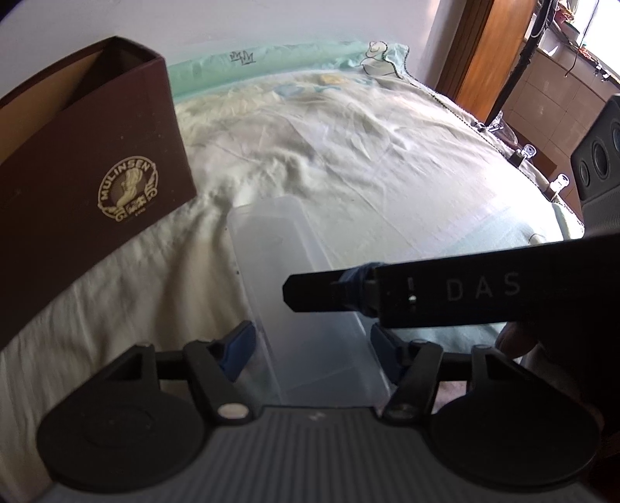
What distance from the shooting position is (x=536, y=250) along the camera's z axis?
0.181 feet

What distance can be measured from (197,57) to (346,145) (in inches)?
8.68

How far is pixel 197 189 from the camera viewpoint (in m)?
0.207

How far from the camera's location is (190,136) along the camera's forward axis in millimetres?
249

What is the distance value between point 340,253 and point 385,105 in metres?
0.250

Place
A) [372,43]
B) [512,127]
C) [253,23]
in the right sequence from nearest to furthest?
[253,23] → [372,43] → [512,127]

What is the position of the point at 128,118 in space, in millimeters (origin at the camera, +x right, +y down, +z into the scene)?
(-99, -72, 112)

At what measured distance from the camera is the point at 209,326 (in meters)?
0.156

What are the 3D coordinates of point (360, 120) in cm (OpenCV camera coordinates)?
(4.5, -14.9, 28.9)

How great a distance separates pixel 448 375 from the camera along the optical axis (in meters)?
0.087

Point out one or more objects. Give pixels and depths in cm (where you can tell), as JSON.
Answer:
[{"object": "wooden door", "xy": [492, 51], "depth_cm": 47.4}, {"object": "brown shoe box", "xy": [88, 185], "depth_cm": 11.5}, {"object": "pale bed sheet", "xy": [368, 154], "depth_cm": 26.7}, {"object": "long clear plastic box", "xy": [278, 247]}]

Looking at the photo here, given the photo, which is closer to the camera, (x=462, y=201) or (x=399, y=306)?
(x=399, y=306)

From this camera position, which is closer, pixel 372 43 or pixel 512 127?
pixel 372 43

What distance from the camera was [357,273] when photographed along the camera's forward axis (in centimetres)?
10.8

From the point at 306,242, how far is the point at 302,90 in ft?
0.783

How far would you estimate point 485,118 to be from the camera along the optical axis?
2.435 ft

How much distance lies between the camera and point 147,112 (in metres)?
0.121

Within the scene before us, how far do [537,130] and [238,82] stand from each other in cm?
190.4
